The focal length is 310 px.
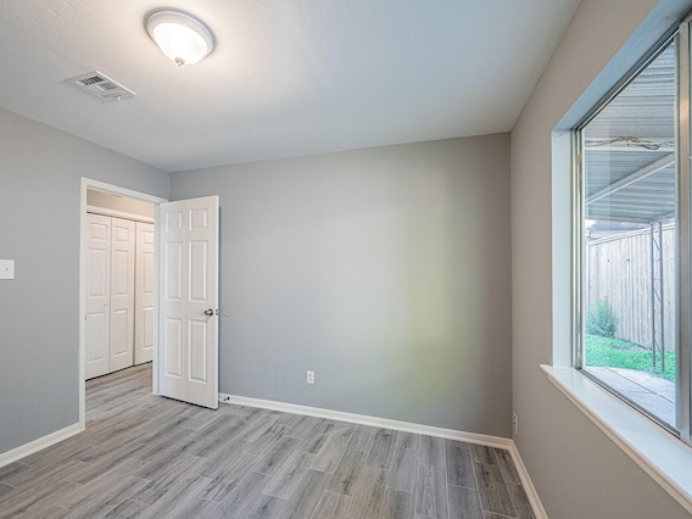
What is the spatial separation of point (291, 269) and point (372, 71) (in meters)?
1.84

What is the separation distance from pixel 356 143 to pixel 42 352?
118 inches

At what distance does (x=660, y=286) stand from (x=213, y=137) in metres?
2.86

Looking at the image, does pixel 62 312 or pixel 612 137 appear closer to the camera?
pixel 612 137

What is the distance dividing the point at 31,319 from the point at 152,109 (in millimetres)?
1801

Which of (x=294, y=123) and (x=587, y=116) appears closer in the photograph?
(x=587, y=116)

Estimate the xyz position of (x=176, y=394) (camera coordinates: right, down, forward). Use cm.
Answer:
(-179, 141, 316)

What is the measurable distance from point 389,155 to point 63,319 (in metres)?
3.04

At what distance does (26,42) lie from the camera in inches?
56.3

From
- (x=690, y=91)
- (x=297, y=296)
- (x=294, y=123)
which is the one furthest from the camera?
(x=297, y=296)

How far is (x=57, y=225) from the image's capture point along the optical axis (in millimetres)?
2357

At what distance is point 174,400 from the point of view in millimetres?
3163

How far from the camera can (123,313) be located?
13.4 ft

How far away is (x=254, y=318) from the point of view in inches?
122

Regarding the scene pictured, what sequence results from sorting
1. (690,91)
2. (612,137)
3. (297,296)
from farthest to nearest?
(297,296) > (612,137) > (690,91)

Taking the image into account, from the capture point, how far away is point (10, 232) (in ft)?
6.80

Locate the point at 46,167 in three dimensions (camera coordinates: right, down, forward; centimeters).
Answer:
(-233, -72, 229)

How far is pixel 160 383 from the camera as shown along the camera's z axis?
3.25 meters

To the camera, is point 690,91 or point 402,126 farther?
point 402,126

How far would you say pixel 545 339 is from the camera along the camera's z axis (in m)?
1.73

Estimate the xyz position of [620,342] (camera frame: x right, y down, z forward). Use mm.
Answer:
(1112, 339, 1322)

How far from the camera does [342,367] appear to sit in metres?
2.83

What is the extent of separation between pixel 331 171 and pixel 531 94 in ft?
5.24
